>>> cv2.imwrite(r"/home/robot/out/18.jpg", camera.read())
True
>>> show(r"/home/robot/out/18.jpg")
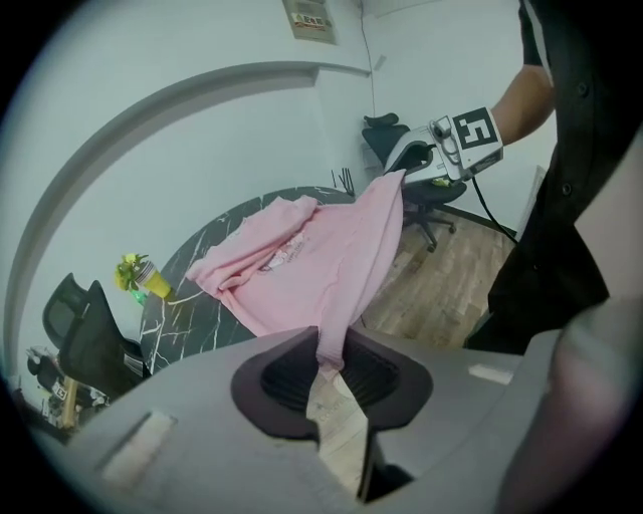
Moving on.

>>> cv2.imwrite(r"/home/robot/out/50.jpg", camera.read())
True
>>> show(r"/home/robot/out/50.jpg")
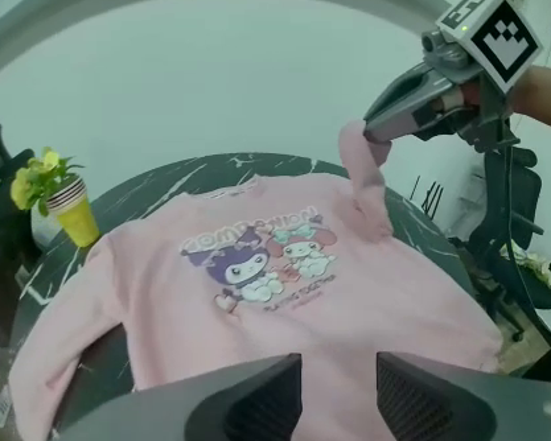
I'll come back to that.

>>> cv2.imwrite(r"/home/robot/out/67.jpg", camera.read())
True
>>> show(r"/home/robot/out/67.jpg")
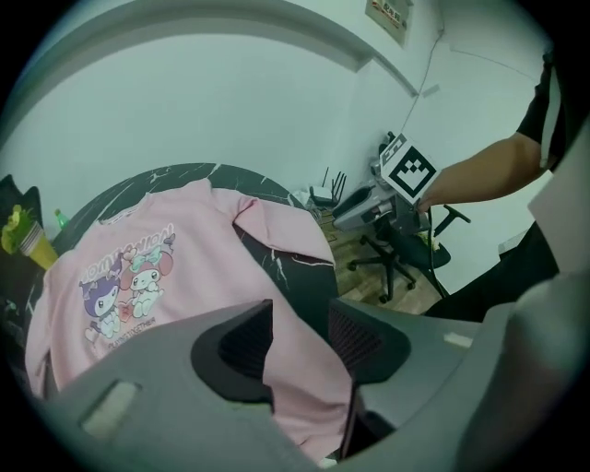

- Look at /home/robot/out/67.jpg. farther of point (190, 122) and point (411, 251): point (411, 251)
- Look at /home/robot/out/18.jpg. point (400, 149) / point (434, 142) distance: 5.8 centimeters
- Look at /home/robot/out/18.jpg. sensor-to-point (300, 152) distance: 107.1 centimeters
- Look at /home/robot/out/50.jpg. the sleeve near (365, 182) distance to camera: 21.5 centimeters
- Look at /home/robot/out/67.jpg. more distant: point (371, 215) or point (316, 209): point (316, 209)
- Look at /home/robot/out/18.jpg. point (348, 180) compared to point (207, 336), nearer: point (207, 336)
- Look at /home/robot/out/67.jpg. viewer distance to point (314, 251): 21.5 centimeters
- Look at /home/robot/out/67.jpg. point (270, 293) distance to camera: 14.8 centimeters
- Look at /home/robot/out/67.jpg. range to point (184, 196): 24.1 centimeters
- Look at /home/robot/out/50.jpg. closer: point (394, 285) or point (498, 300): point (394, 285)
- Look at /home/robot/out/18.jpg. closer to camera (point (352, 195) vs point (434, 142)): point (434, 142)
